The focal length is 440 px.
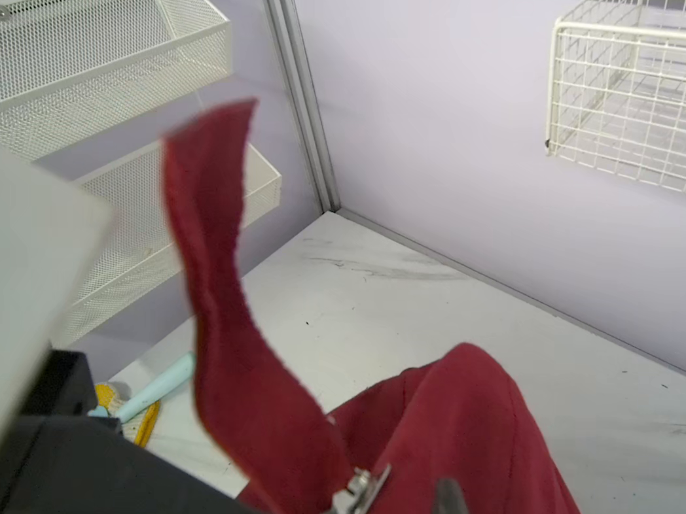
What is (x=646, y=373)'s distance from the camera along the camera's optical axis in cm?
45.9

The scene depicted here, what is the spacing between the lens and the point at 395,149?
64.7 cm

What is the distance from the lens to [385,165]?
686 mm

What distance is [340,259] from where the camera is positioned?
2.359 ft

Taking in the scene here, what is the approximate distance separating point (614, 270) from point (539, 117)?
19.2 centimetres

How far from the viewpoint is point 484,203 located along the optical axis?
0.571m

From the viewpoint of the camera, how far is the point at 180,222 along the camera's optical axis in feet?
0.245

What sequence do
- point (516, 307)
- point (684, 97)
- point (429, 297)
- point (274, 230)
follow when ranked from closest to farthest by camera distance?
point (684, 97) → point (516, 307) → point (429, 297) → point (274, 230)

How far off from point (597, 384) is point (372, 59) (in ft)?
1.554

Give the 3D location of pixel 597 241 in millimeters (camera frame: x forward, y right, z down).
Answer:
(468, 296, -17)

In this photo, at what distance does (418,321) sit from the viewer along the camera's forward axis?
1.949 ft

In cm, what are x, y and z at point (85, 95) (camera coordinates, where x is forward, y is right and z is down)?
(41.1, -20.9, -12.7)

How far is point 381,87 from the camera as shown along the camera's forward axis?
60.3cm

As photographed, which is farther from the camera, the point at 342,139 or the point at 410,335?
the point at 342,139

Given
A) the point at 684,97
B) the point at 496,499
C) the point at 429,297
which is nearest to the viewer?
the point at 496,499

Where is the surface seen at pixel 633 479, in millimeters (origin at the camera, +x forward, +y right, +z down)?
(392, 286, 206)

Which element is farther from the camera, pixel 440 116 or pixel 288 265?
pixel 288 265

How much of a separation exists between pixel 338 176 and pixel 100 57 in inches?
15.01

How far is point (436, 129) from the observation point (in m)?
0.566

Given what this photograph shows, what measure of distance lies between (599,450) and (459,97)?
0.398 m

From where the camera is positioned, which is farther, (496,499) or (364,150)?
(364,150)

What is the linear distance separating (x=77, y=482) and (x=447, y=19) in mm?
494
